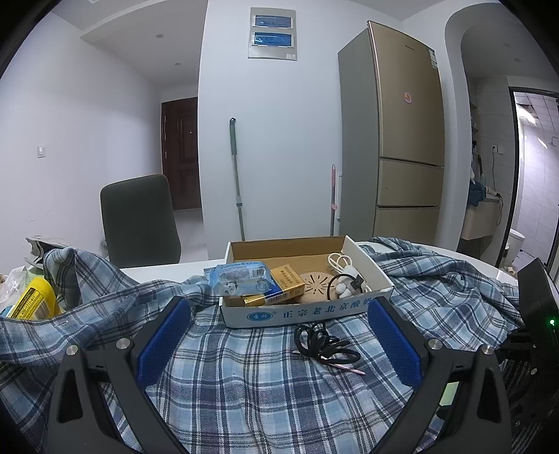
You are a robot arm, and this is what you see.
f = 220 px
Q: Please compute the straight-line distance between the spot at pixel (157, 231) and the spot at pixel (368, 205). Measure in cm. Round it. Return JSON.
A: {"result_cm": 111}
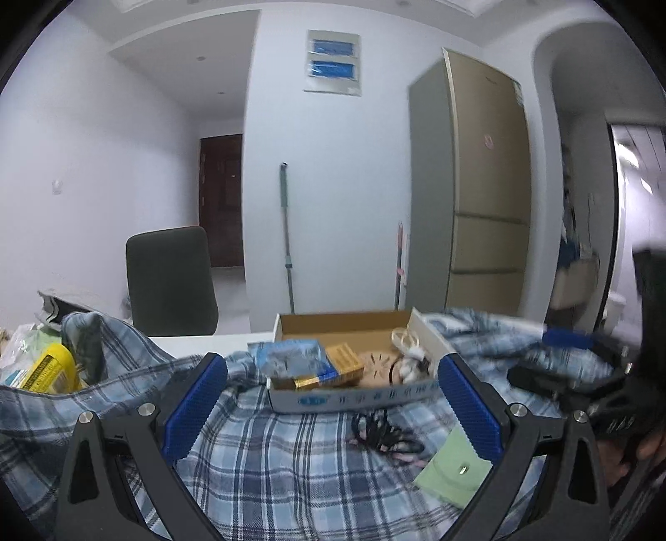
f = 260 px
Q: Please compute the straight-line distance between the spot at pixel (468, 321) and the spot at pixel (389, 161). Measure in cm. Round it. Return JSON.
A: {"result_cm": 113}
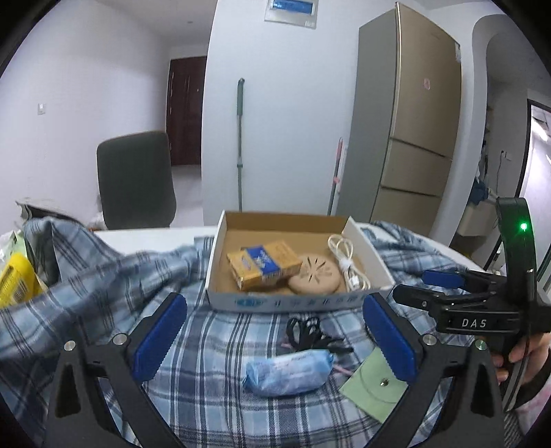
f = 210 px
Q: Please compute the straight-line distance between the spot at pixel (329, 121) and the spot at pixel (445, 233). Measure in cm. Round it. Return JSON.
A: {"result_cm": 121}
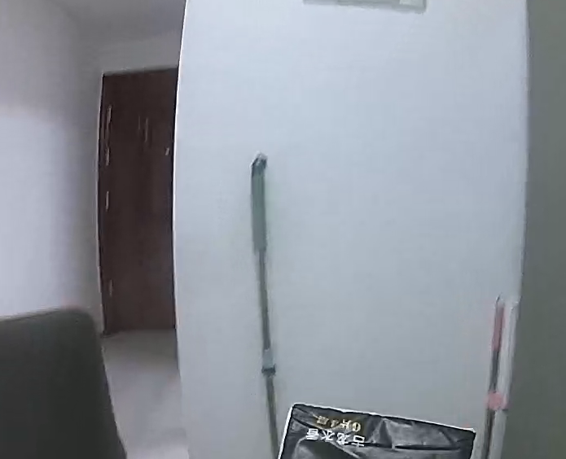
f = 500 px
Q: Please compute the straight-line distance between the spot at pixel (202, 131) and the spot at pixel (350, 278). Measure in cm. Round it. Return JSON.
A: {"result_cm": 55}
